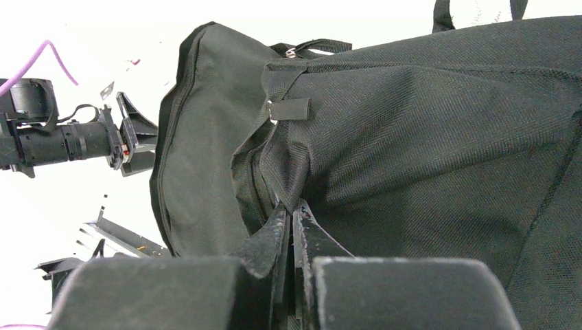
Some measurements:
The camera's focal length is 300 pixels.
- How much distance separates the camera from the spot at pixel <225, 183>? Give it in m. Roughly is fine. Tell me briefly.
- It's about 0.31m away.
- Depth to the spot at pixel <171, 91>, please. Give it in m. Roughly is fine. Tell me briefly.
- Close to 0.35m.
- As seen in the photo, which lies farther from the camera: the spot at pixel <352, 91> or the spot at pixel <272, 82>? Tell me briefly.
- The spot at pixel <272, 82> is further.
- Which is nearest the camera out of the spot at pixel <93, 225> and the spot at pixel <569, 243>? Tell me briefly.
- The spot at pixel <569, 243> sits closer.
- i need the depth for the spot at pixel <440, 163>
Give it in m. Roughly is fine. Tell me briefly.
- Depth: 0.15m.
